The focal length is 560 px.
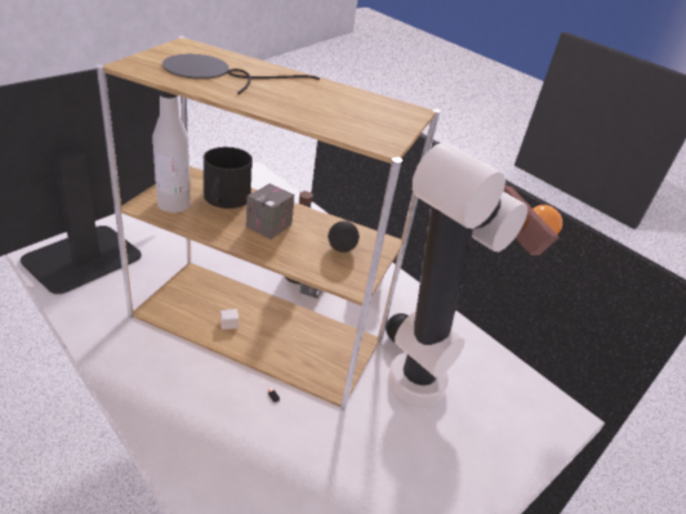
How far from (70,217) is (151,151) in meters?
0.236

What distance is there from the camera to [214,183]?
1.009 m

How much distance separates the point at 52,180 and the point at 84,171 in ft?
0.210

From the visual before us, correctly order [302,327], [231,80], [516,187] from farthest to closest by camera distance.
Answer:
[516,187] → [302,327] → [231,80]

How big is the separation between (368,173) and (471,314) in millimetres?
544

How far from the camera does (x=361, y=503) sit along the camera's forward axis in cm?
92.9

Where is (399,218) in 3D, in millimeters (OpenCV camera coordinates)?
(174, -120, 1747)

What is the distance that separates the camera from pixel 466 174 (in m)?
0.767

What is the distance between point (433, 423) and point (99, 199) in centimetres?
86.4

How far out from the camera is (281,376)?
1104mm

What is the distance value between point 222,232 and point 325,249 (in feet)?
0.615

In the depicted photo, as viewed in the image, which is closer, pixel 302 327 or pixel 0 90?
pixel 0 90

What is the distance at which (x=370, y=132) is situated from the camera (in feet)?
2.665

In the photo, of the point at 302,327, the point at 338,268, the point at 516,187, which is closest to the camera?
the point at 338,268

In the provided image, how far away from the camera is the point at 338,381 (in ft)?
3.653

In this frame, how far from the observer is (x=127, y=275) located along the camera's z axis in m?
1.115

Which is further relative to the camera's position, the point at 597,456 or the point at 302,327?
the point at 597,456

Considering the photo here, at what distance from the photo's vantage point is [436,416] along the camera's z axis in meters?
1.089

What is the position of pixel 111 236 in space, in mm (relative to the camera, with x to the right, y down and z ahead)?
(-563, -50, 1374)

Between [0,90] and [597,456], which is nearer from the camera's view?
[0,90]

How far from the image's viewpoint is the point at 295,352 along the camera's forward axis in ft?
3.806

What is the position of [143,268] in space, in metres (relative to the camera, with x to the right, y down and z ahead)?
(-0.463, 0.027, 1.312)

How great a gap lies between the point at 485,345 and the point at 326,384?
0.388m
